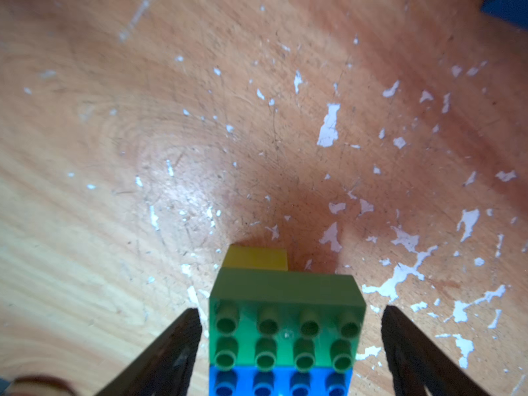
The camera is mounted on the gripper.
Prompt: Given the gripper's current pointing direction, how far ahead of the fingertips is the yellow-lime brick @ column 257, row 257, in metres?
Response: 0.025 metres

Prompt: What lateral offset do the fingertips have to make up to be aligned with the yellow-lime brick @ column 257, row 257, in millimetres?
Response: left: 19 millimetres

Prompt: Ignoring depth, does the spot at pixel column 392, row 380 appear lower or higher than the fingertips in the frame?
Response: lower

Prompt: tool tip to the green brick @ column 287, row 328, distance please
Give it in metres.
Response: 0.007 metres

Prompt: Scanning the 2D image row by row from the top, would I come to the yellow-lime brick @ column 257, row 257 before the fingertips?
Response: yes

